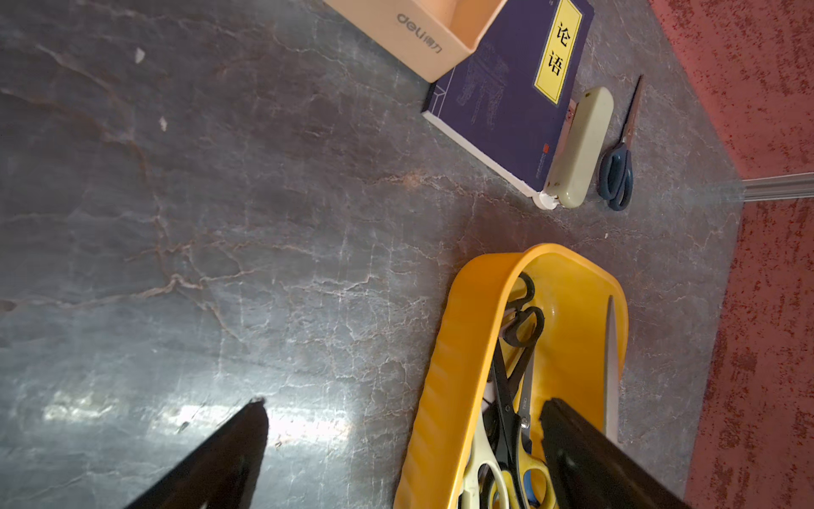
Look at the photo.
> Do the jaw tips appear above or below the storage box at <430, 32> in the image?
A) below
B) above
A
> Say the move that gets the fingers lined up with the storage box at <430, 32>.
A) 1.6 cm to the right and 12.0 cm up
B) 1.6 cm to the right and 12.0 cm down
A
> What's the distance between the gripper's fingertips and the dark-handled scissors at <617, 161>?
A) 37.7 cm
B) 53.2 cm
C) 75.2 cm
A
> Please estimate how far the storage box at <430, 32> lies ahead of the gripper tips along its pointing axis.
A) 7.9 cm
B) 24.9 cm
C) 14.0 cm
C
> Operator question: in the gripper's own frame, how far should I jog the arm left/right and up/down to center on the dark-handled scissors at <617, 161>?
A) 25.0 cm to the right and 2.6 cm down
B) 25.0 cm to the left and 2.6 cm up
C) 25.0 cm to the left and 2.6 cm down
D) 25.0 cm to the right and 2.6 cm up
D
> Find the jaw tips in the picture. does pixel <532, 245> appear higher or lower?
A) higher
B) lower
A
